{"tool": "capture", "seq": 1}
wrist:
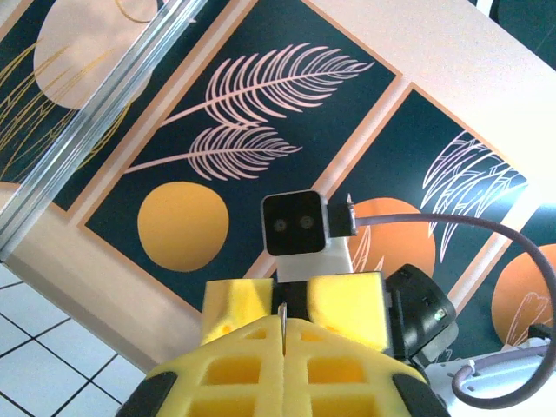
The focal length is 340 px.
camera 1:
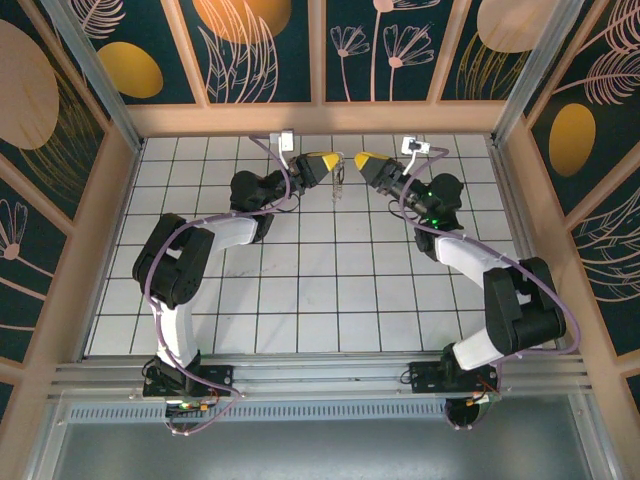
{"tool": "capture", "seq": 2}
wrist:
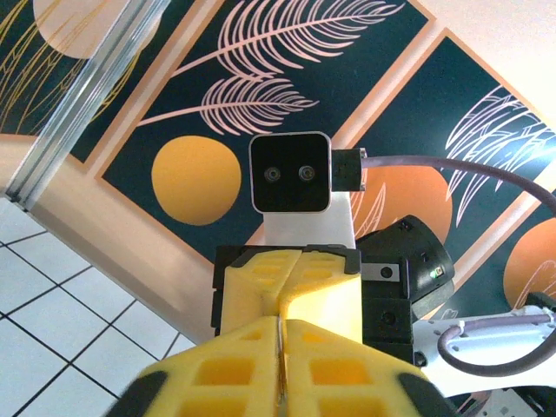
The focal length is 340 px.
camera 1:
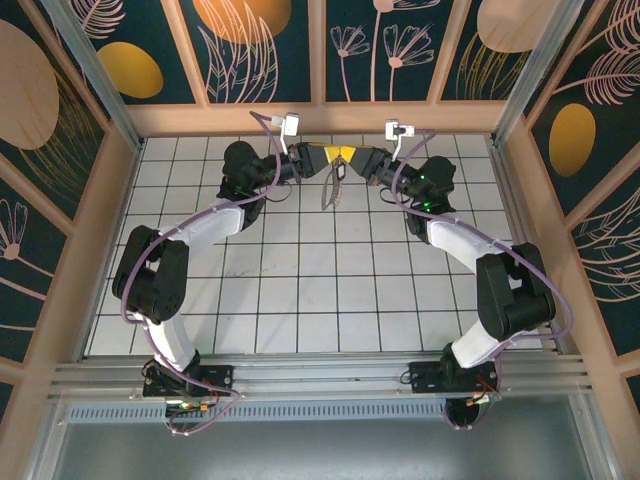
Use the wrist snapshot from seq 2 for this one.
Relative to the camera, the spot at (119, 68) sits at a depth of 25.1 inches.
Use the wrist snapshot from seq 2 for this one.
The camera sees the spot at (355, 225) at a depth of 26.8 inches.
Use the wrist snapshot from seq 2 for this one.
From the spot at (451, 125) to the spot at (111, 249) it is 28.1 inches.
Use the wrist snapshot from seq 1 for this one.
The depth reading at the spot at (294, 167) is 26.7 inches.
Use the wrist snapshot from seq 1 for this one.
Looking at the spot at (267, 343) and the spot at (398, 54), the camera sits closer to the spot at (267, 343).
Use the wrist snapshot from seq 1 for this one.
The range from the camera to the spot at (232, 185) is 26.6 inches.
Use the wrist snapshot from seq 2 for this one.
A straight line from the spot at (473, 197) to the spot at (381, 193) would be 7.0 inches long.
